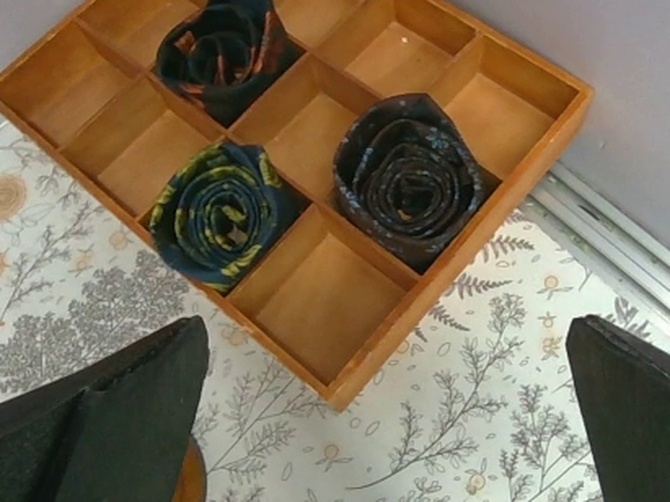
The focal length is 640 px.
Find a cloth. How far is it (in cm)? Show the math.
Position in the image: (408, 176)
Edges: (353, 125), (463, 224)
Apparent size = sqrt((463 - 353)**2 + (224 - 125)**2) = 148 px
True size ~ 8.9 cm
Depth = focal length * true size / apparent size = 640 * 8.9 / 148 = 38.5 cm
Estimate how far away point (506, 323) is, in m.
0.411
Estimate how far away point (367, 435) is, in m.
0.393
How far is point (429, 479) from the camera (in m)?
0.380
